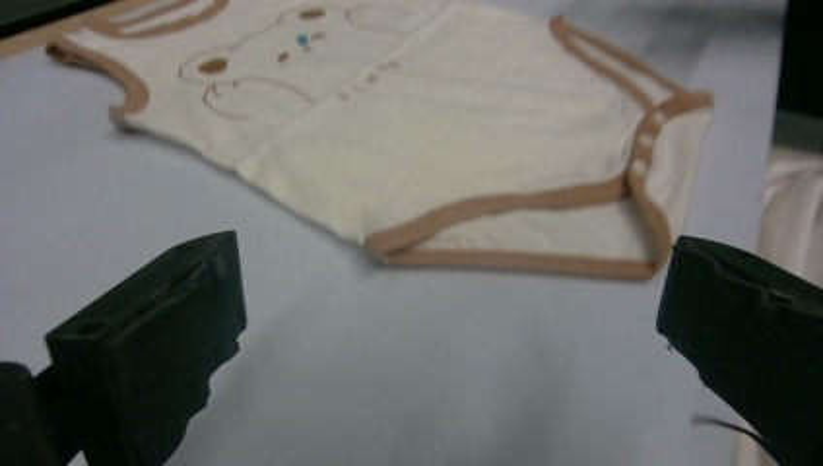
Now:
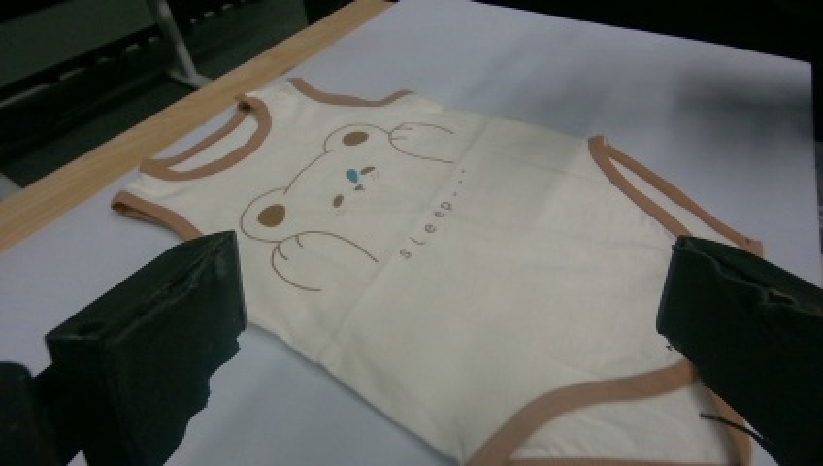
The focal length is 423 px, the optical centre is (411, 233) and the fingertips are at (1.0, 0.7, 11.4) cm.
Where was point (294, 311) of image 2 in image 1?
[218, 132]
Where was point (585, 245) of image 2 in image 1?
[530, 94]
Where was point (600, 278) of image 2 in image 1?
[541, 118]
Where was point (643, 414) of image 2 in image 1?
[566, 221]
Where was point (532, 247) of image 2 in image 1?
[475, 94]
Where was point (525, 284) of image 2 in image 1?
[461, 120]
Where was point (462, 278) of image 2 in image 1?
[397, 114]
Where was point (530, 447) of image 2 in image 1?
[440, 240]
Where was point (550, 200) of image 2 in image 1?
[501, 62]
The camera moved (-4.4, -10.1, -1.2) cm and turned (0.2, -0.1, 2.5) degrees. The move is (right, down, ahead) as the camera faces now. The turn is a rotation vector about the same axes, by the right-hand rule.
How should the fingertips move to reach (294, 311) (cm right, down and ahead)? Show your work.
Same point in image 1: (218, 132)
Lens distortion: small
With the camera's turn undone = (218, 132) rotated by (-0.2, 0.1, -2.5) degrees = (215, 142)
Shift in y = 142 - 311 = -169 px
Pixels from centre = 142 - 233 = -91 px
Depth = (focal length * move down - pixels from centre * move ahead) / shift = (423 * (-10.1) - (-91) * (-1.2)) / (-169) = (-4272.3 - 109.2) / (-169) = -4381.5 / (-169) = 25.9 cm
Right of the camera = (x - centre x) * depth / focal length = (294 - 411) * 25.9 / 423 = -7.2 cm
Down from the camera = (y - centre y) * depth / focal length = (311 - 233) * 25.9 / 423 = 4.8 cm
From the fingertips = (right, down, depth) - fingertips = (-7.2, 4.8, 25.9) - (1.0, 0.7, 11.4) = (-8.2, 4.1, 14.5) cm
Between the fingers? no
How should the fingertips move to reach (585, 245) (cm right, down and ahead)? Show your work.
Same point in image 1: (530, 94)
Lens distortion: small
With the camera's turn undone = (530, 94) rotated by (-0.2, 0.1, -2.5) degrees = (525, 90)
Shift in y = 90 - 245 = -155 px
Pixels from centre = 90 - 233 = -143 px
Depth = (focal length * move down - pixels from centre * move ahead) / shift = (423 * (-10.1) - (-143) * (-1.2)) / (-155) = (-4272.3 - 171.6) / (-155) = -4443.9 / (-155) = 28.7 cm
Right of the camera = (x - centre x) * depth / focal length = (585 - 411) * 28.7 / 423 = 11.8 cm
Down from the camera = (y - centre y) * depth / focal length = (245 - 233) * 28.7 / 423 = 0.8 cm
From the fingertips = (right, down, depth) - fingertips = (11.8, 0.8, 28.7) - (1.0, 0.7, 11.4) = (10.8, 0.1, 17.3) cm
Between the fingers? no
